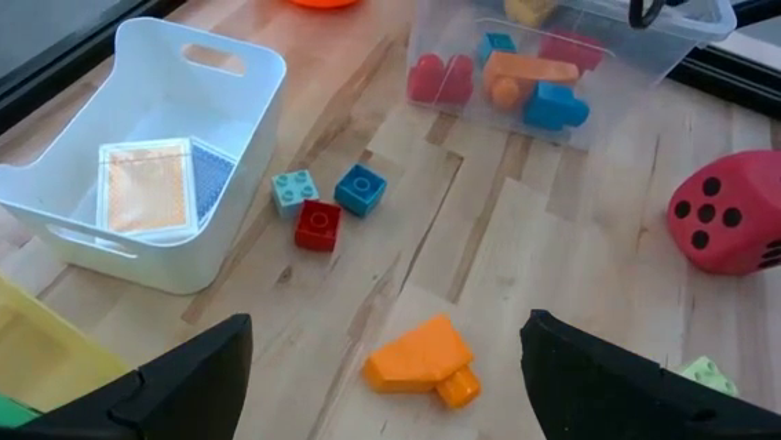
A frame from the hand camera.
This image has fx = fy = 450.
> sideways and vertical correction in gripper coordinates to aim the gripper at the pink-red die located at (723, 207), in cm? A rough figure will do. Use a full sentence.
Aligning the claw with the pink-red die located at (723, 207) in the gripper frame takes 30 cm right and 3 cm down.
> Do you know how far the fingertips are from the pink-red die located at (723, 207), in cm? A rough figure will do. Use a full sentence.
From the end effector fingertips to the pink-red die located at (723, 207) it is 40 cm.
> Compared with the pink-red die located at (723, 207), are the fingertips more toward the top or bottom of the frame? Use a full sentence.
The fingertips are nearer the bottom of the frame than the pink-red die located at (723, 207).
